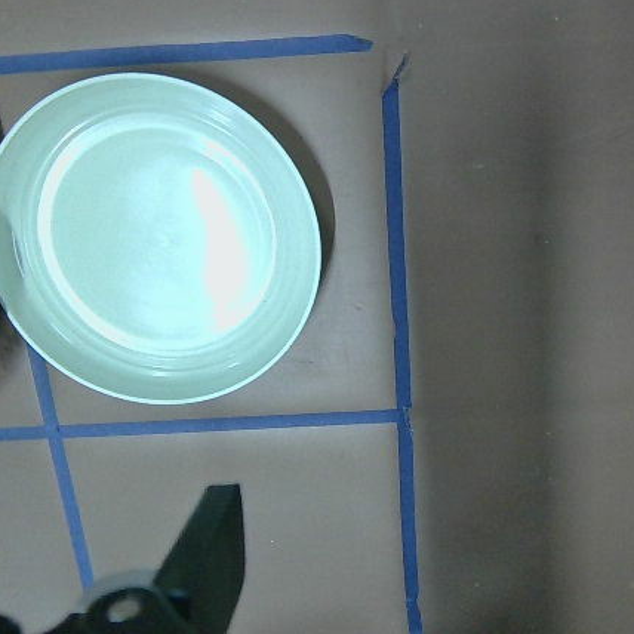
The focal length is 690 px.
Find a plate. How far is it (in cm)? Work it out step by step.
Pixel: (151, 245)
Endpoints: (151, 74), (151, 402)
Size in the image = 402 − 74 = 328 px
Physical size ≈ 19.8 cm
Depth = focal length × physical size / size in the image = 690 × 19.8 / 328 = 41.7 cm
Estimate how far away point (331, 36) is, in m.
0.387
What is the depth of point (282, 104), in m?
0.397
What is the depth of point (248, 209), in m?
0.411
